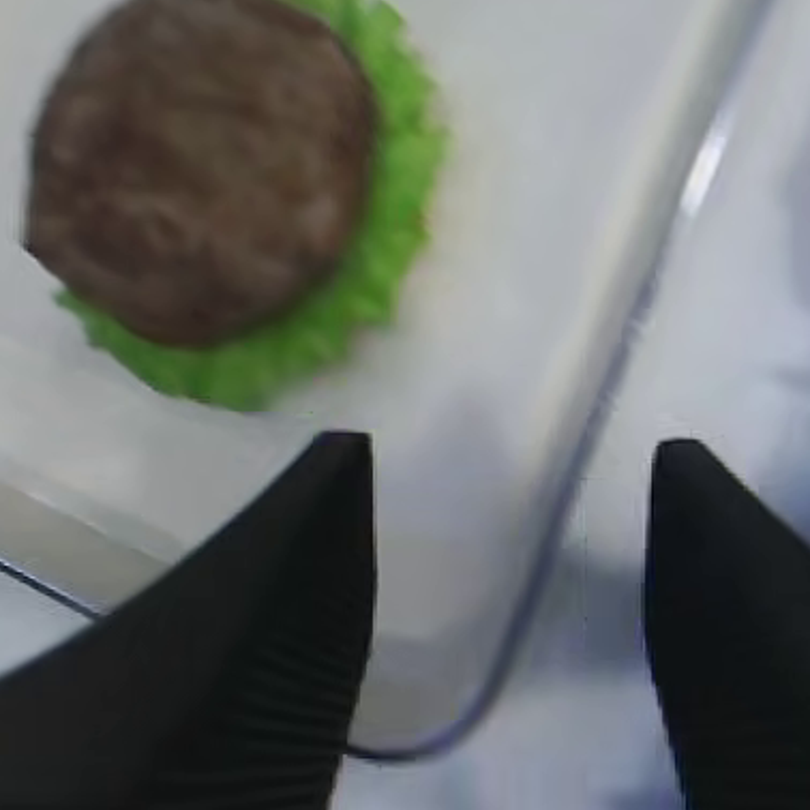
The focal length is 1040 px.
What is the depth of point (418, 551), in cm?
26.4
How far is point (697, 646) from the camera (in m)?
0.10
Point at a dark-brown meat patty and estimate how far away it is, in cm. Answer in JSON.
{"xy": [206, 127], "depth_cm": 24.7}
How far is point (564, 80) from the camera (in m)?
0.26
